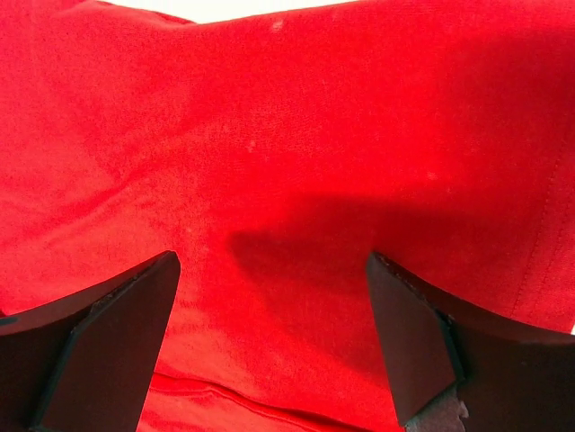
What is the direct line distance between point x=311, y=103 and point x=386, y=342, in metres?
0.092 metres.
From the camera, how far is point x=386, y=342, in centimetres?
12.4 centimetres.
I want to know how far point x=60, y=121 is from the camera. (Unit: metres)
0.193 metres.
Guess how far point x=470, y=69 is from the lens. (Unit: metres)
0.109 metres.
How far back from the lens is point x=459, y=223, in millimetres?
128 millimetres.
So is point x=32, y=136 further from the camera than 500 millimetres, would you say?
No.
